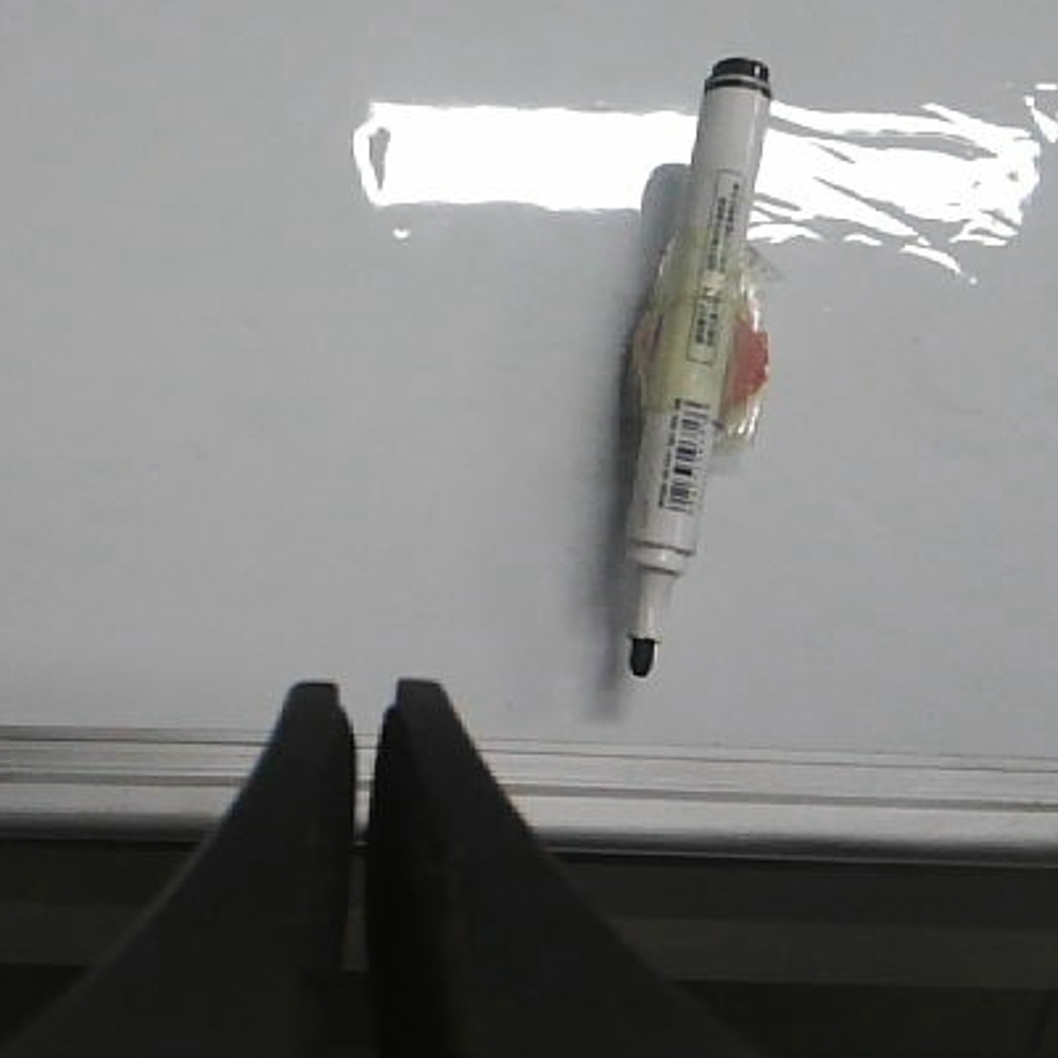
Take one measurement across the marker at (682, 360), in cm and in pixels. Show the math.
Actual size ~ 13.8 cm
Edge pixels: (634, 672), (730, 60)
Size in the image = sqrt((730 - 634)**2 + (672 - 60)**2) = 619 px
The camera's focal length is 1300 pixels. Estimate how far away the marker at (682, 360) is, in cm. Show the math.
Distance = focal length * actual size / size in the image = 1300 * 13.8 / 619 = 29.0 cm
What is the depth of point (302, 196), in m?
0.307
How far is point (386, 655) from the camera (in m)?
0.279
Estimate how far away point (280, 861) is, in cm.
8.2
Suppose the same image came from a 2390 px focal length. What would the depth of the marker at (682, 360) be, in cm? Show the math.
Distance = focal length * actual size / size in the image = 2390 * 13.8 / 619 = 53.3 cm
